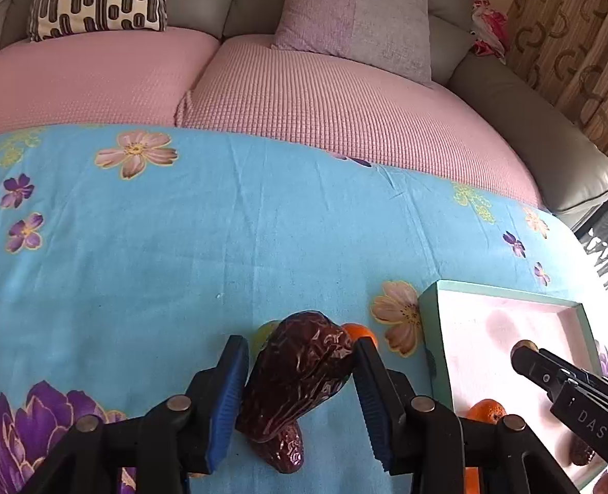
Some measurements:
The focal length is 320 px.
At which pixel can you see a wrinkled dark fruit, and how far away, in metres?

(296,380), 0.10 metres

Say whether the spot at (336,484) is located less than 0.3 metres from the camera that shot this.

Yes.

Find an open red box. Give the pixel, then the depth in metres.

No open red box visible.

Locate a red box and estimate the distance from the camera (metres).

No red box visible.

